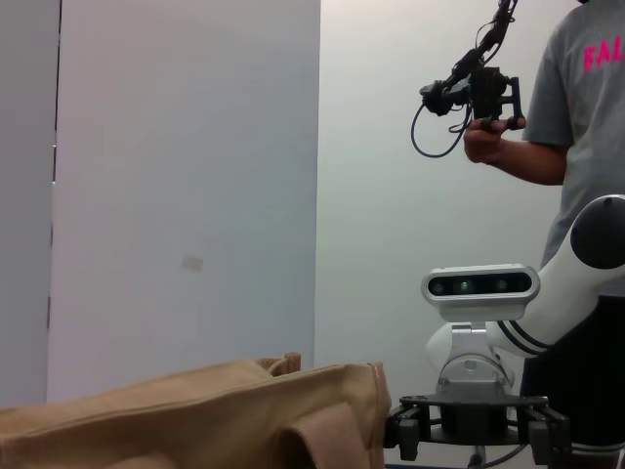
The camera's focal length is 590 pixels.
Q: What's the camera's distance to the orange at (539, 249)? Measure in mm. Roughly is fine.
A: Can't see any orange
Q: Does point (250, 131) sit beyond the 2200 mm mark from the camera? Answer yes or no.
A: No
